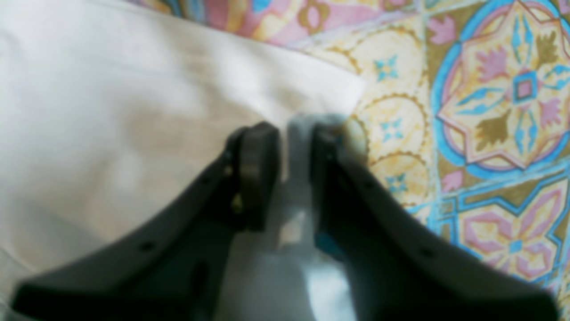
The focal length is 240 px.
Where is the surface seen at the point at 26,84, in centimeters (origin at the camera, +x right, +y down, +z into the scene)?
(-11.1, -3.3, 10.2)

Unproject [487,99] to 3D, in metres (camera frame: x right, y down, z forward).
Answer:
(0.091, -0.028, 0.109)

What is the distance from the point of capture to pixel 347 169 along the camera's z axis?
0.276 ft

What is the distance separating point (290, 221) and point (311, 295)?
44mm

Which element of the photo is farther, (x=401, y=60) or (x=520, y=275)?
(x=520, y=275)

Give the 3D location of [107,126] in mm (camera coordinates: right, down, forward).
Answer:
(-80, -15, 108)

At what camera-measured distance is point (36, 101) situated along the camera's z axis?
104mm

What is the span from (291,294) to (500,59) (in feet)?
0.477

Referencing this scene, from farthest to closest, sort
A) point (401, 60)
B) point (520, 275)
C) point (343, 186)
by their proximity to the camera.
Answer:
point (520, 275), point (401, 60), point (343, 186)

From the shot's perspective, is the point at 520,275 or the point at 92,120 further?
the point at 520,275

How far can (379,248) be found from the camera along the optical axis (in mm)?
63

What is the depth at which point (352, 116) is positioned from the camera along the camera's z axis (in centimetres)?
11.0

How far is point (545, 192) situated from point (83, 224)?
0.241m

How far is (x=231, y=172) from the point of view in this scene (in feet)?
0.288

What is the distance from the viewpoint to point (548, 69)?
0.106 metres

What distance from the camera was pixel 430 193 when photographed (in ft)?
0.405

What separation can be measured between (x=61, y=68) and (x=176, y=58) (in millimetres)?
49

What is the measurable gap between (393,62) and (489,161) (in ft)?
0.232

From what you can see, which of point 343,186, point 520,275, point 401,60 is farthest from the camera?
point 520,275

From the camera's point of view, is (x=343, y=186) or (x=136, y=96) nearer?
(x=343, y=186)

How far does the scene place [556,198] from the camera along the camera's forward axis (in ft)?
0.422

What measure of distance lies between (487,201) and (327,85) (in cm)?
10.5

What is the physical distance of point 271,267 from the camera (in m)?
0.120
